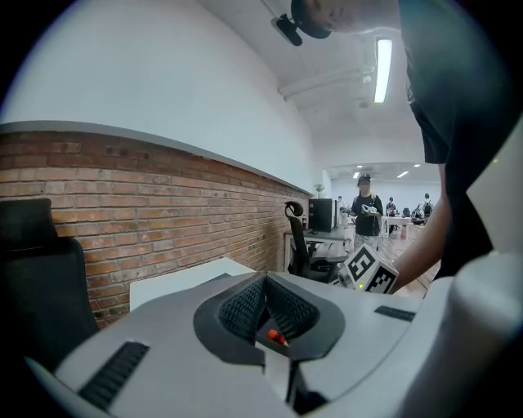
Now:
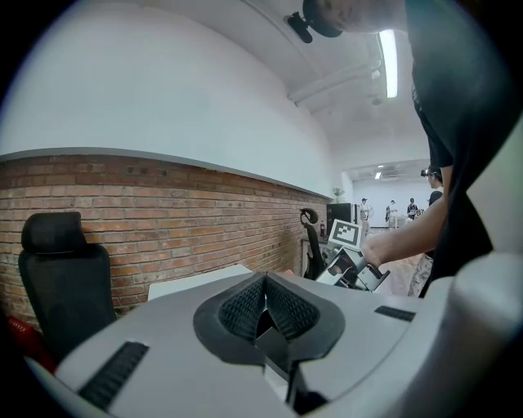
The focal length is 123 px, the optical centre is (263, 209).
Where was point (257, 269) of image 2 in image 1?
[242, 263]
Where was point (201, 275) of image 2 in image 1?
[185, 270]
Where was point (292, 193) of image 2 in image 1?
[277, 187]
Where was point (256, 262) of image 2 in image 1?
[241, 255]
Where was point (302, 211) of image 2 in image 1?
[287, 204]
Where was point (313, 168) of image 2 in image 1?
[297, 163]
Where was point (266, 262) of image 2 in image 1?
[251, 255]
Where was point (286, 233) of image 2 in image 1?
[270, 225]
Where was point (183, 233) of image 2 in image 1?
[165, 224]
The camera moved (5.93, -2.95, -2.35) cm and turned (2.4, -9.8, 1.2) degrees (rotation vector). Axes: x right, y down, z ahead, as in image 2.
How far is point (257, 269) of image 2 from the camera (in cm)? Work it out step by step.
Same point in image 1: (242, 263)
Lens distortion: small
With the camera's turn undone = (242, 263) rotated by (-2.4, 9.8, -1.2) degrees = (264, 269)
Disparity in x = 264 - 257 = 7 px, too small to triangulate
Depth by eye ~ 108.3 cm
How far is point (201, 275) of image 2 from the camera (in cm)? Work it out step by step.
Same point in image 1: (185, 270)
Lens distortion: too large to triangulate
Depth by eye ~ 70.2 cm
